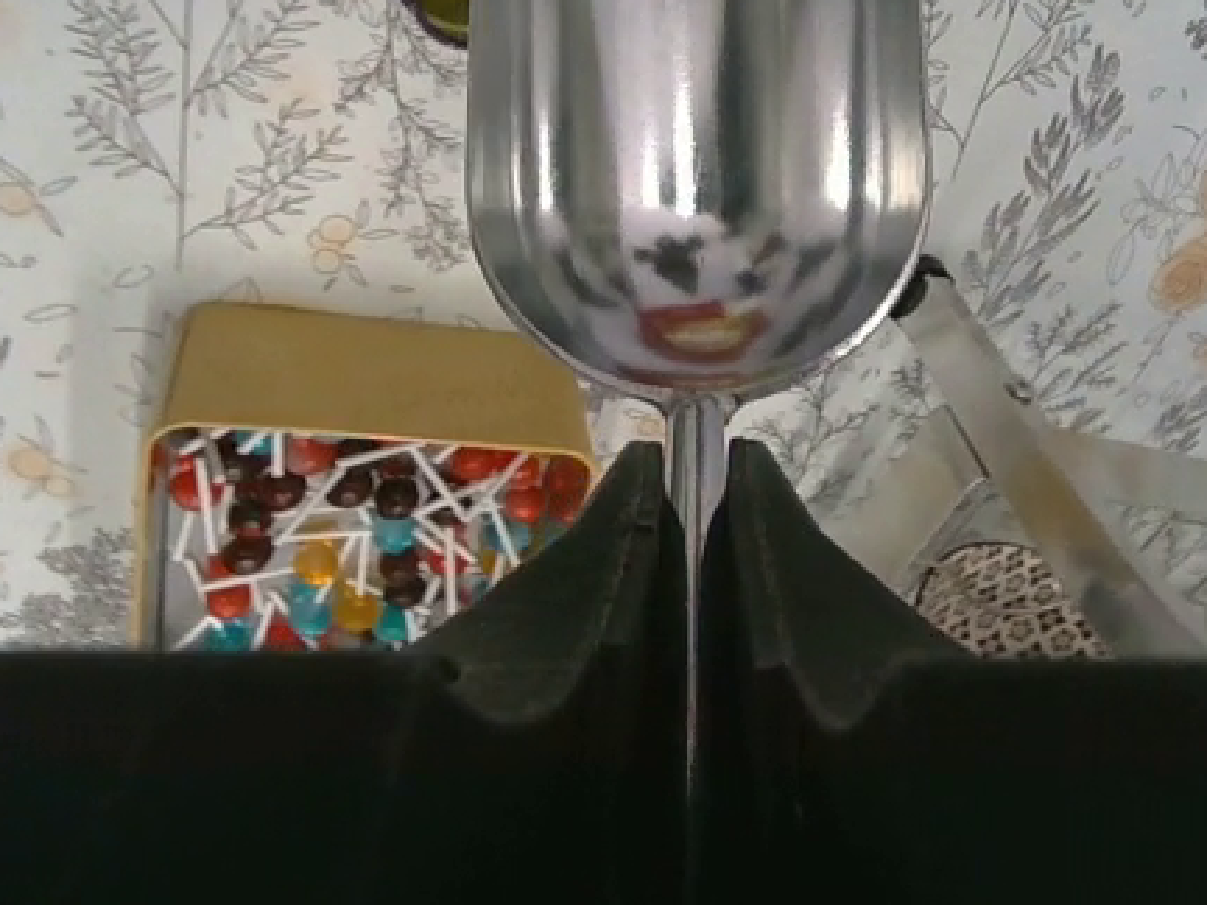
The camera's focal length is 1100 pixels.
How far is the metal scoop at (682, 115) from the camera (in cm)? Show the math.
Actual size: about 5.6 cm
Edges: (470, 115), (923, 115)
Size in the image = 923 - 470 = 453 px
Distance from the camera = focal length * actual size / size in the image = 1100 * 5.6 / 453 = 13.6 cm
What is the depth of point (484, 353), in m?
0.316
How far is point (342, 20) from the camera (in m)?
0.263
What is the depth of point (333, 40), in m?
0.266
